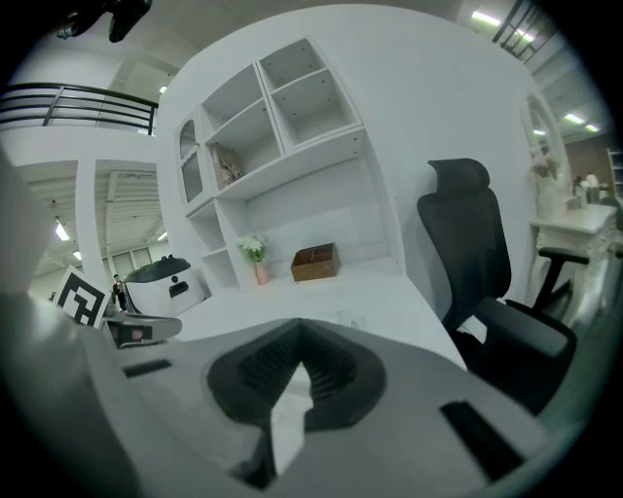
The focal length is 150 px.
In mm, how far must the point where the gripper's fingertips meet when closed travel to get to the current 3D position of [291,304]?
393

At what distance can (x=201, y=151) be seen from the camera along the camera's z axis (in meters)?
0.562

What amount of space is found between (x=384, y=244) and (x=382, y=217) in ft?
0.436

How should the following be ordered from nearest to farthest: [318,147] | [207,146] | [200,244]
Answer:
1. [318,147]
2. [207,146]
3. [200,244]

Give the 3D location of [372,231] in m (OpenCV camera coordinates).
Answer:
(0.305, -0.087, 0.656)

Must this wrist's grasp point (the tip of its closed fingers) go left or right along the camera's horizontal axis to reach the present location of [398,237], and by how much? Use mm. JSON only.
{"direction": "right", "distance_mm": 295}

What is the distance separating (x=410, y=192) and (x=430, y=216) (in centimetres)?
18.9

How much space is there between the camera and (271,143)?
0.690m

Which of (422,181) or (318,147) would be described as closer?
(318,147)

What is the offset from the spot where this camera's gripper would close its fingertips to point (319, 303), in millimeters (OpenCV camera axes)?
(44, 114, 326)

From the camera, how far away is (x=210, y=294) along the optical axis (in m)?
1.132

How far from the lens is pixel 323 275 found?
596 millimetres

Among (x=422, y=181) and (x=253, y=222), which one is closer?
(x=422, y=181)

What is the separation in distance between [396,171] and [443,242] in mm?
370

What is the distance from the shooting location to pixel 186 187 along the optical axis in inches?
25.71

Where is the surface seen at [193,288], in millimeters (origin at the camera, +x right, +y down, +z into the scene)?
(-875, 299, 941)

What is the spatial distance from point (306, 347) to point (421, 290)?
0.827 metres

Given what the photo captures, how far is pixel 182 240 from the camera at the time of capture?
1109 mm

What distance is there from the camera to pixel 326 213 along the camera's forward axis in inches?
27.74

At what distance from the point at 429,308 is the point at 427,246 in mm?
480

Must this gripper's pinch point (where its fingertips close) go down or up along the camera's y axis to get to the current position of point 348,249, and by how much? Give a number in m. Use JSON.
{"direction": "up", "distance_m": 0.052}

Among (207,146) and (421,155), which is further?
(207,146)

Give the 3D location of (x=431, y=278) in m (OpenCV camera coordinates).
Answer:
(0.639, 0.151, 0.618)

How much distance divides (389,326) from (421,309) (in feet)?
0.294

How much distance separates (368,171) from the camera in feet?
1.953

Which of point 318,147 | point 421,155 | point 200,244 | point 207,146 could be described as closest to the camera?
point 318,147

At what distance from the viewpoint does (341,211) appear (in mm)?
681
